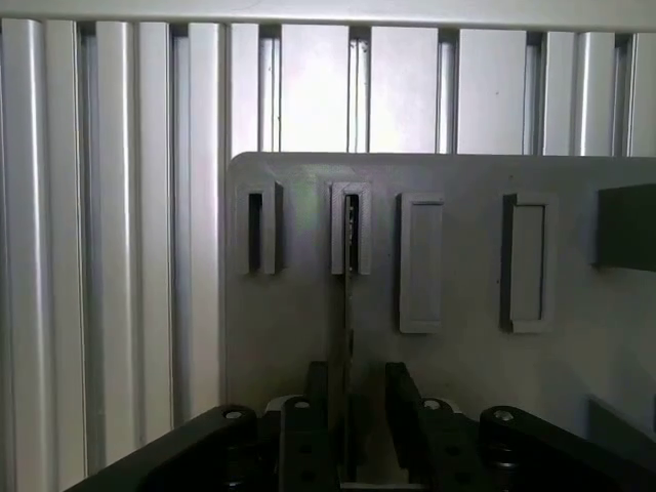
Input: From the camera, how far is pixel (403, 392), in millimeters? A rough figure will do.
Output: roughly 121 mm
Input: Does pixel (350, 364) lie beyond 70 mm of the camera? True or false?
Output: true
Input: From pixel (403, 392), how far is pixel (525, 325), in millimeters? A rough figure will do.
Output: roughly 79 mm
Input: From this vantage point, how far off is pixel (525, 325), in millimeters? A rough figure will do.
Output: roughly 169 mm
Input: pixel (166, 374) further than 92 mm from cam
True or false?
Output: true
